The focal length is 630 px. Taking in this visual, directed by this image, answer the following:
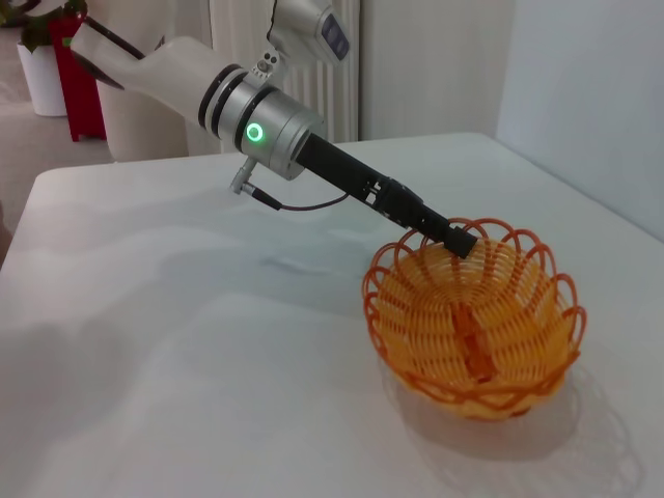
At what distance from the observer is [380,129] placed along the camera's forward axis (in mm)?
1687

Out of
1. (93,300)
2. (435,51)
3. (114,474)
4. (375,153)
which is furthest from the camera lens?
(435,51)

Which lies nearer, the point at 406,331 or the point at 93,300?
the point at 406,331

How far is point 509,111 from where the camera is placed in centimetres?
84.0

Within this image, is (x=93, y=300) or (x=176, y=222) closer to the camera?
(x=93, y=300)

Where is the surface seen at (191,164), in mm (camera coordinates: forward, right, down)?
(792, -185, -108)

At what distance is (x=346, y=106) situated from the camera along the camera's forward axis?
1803 mm

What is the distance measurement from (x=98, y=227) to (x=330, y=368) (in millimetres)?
322

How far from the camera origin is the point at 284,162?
0.455m

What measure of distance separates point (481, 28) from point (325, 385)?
34.16 inches

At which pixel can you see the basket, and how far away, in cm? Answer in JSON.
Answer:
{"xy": [473, 322], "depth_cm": 45.8}

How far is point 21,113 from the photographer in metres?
3.156

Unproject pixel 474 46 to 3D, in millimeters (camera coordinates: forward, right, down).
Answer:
(1133, 244, -366)

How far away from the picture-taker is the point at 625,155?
64.9 cm

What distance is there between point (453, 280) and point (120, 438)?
0.840 feet

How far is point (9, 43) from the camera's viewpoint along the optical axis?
12.260 feet

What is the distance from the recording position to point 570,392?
418 millimetres

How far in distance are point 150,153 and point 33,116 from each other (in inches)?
57.01
